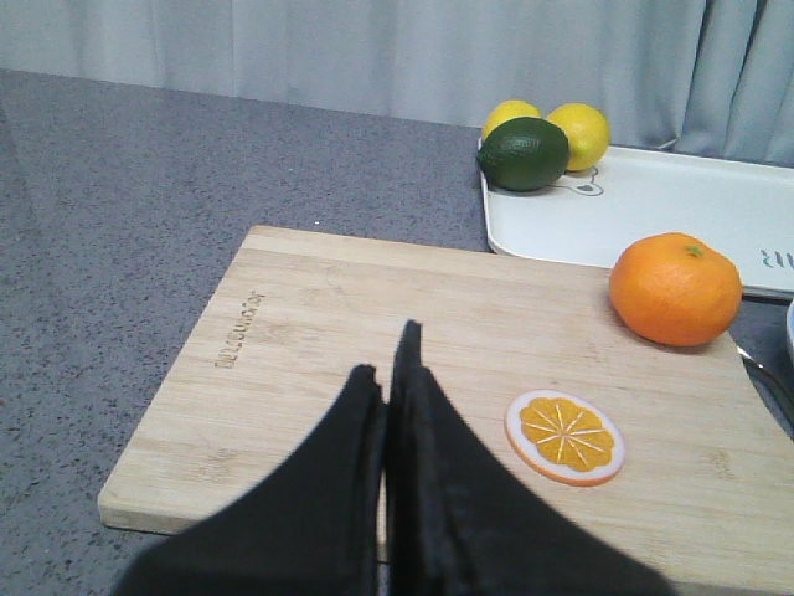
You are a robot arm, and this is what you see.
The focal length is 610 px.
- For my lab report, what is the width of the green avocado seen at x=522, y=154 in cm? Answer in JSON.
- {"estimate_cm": 8.1}
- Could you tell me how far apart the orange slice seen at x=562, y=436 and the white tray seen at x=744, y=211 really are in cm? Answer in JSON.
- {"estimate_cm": 41.4}
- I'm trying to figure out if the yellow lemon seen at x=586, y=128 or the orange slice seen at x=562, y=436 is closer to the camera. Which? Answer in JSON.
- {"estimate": "orange slice"}
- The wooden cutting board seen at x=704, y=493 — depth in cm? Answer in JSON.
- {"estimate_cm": 28.6}
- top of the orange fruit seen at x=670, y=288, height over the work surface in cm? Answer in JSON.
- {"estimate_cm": 7.2}
